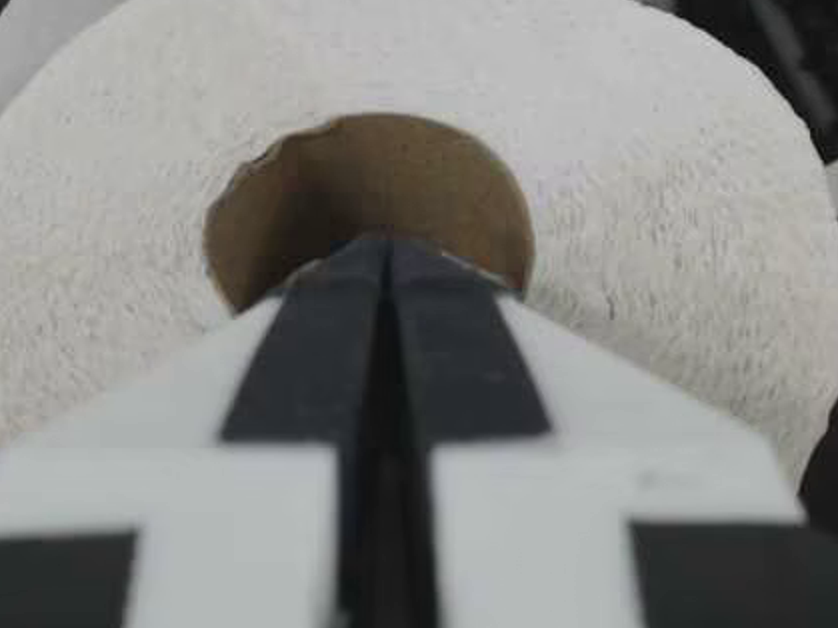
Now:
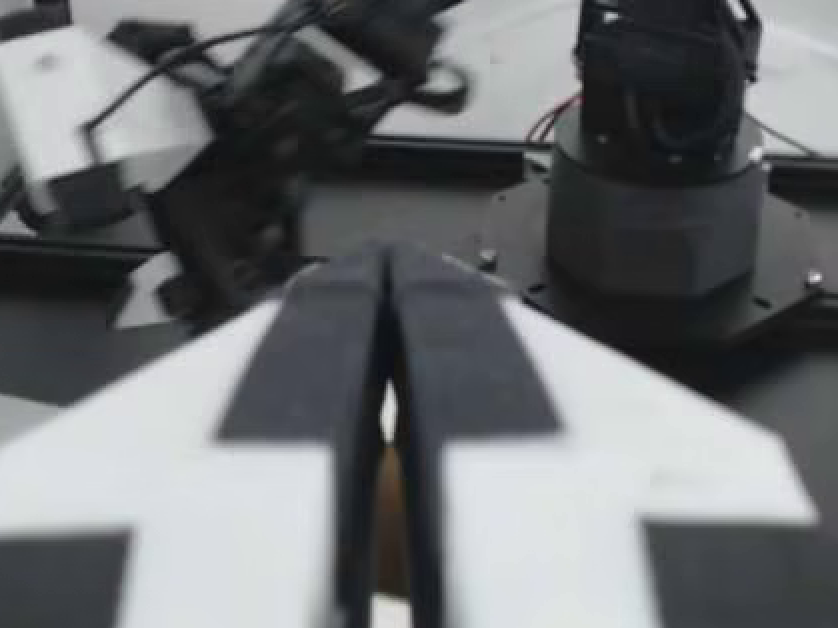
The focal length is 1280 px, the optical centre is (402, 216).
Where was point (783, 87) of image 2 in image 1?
out of view
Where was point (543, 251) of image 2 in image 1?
out of view
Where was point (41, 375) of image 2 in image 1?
out of view
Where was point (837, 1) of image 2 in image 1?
out of view
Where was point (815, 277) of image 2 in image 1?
out of view
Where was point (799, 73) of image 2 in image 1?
out of view
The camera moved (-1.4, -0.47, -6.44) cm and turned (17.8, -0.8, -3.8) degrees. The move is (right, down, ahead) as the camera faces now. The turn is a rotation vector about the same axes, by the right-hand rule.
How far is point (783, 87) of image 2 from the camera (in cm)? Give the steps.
Match in image 1: out of view, so can't triangulate
Estimated depth ≈ 84.2 cm
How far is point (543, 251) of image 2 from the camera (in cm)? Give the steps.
Match in image 1: out of view, so can't triangulate
Estimated depth ≈ 69.1 cm
